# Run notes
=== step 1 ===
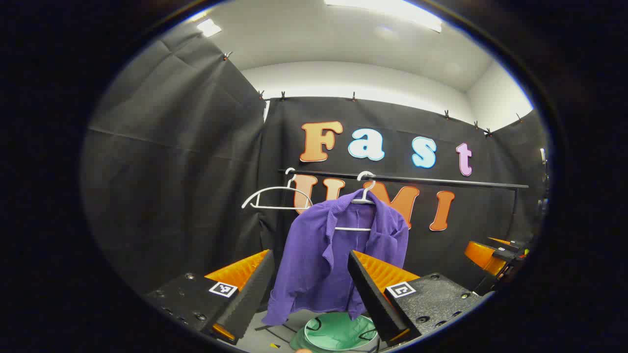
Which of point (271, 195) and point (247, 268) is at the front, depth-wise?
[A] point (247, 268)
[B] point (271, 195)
A

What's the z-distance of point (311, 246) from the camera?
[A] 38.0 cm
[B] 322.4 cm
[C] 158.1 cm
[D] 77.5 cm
A

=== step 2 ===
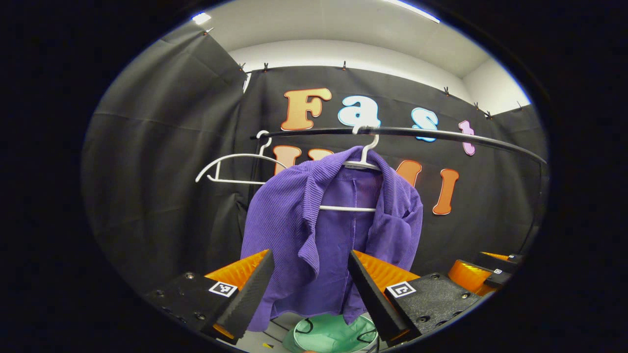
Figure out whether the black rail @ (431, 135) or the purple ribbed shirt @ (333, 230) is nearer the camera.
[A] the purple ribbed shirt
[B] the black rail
B

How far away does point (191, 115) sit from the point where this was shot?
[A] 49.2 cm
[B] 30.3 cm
A

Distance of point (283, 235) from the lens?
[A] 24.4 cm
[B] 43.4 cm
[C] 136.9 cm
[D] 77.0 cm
A

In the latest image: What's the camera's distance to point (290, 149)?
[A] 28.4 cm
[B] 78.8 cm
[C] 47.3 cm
B

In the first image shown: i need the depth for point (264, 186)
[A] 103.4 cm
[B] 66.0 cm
A

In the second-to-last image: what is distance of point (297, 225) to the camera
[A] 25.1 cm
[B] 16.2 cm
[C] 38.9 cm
C

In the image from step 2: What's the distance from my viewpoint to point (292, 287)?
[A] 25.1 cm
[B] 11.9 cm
A

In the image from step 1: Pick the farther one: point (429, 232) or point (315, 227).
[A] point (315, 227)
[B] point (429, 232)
B

